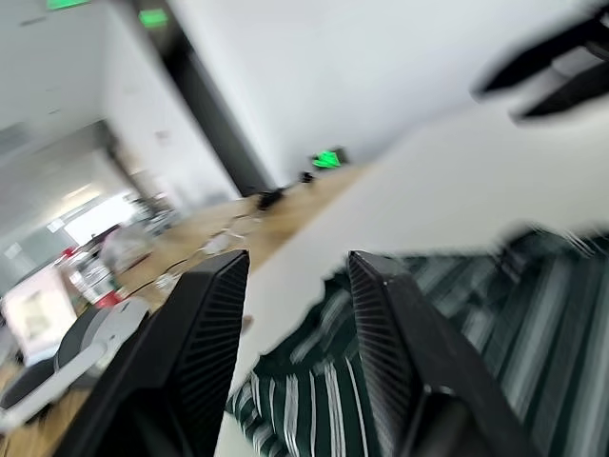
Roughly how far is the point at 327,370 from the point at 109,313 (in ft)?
1.374

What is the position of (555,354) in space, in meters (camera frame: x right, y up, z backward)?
(0.158, -0.070, -0.182)

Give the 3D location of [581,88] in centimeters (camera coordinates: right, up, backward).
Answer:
(17.1, 9.7, -17.6)

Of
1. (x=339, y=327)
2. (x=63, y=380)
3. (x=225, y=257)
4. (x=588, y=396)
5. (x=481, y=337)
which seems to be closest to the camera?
(x=225, y=257)

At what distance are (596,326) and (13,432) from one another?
32.94 inches

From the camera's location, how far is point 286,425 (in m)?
0.233

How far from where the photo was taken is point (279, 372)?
0.289m

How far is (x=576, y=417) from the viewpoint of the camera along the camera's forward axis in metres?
0.152

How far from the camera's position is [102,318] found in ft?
1.567

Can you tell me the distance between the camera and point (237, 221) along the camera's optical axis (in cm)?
101.0

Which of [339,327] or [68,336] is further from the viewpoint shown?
[68,336]

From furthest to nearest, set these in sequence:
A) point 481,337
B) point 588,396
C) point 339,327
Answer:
point 339,327
point 481,337
point 588,396

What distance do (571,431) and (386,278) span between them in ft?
0.552

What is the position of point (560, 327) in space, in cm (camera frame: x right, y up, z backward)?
(17.2, -5.6, -19.4)

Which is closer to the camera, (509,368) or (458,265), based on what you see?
(509,368)

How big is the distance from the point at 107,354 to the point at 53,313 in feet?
1.650

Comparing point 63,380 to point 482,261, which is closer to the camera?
point 482,261

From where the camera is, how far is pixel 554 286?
0.222 metres

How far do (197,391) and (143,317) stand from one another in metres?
0.556

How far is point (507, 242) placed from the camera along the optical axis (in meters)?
0.284

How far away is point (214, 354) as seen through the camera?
6.7 centimetres

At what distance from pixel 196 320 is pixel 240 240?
75.1cm

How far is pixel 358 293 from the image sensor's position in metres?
0.087
